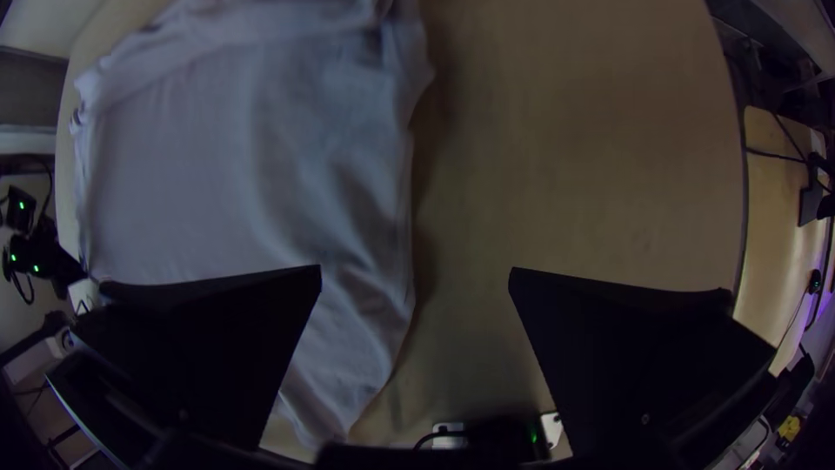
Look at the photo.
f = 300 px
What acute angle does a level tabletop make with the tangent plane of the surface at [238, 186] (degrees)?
3
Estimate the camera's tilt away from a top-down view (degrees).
13
